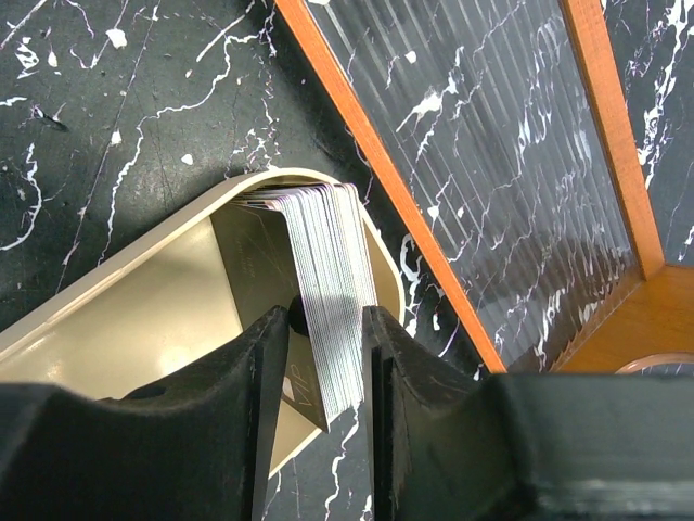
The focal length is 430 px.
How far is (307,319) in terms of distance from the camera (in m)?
0.143

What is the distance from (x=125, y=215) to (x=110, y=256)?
17 millimetres

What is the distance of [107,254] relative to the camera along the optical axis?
0.166 m

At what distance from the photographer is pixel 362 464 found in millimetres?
251

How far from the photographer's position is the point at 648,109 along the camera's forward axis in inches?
13.21

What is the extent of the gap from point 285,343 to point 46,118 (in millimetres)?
117

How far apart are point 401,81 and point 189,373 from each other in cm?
18.7

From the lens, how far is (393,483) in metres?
0.073

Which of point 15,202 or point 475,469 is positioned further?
point 15,202

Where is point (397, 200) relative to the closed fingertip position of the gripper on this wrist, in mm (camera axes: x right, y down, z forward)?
(31, -46, 48)

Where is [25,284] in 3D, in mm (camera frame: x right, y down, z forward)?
(-118, 7, 155)

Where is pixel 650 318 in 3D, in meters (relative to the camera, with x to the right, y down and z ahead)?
(0.226, 0.040, 0.315)

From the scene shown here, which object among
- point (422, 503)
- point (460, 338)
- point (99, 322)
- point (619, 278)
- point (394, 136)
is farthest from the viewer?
point (619, 278)

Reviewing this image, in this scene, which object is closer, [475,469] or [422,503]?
[475,469]

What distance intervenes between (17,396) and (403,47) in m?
0.226

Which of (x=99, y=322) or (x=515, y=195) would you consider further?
(x=515, y=195)

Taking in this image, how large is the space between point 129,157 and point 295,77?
8.0cm

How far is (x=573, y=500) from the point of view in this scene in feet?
0.095

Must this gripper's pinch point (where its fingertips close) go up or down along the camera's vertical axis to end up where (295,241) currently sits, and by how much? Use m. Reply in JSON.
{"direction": "up", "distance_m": 0.024}

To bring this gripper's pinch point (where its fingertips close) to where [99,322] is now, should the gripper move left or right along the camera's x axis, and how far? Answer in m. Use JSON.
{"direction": "left", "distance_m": 0.090}

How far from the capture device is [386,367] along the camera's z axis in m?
0.089

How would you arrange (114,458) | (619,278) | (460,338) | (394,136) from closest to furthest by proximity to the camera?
(114,458), (394,136), (460,338), (619,278)

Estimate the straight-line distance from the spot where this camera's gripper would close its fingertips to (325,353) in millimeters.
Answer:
14

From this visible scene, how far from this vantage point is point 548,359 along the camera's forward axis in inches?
12.68

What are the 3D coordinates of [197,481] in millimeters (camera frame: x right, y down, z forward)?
(-20, 29, 57)

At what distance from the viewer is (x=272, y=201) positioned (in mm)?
136

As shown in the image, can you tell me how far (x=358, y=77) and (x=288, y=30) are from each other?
0.039 meters
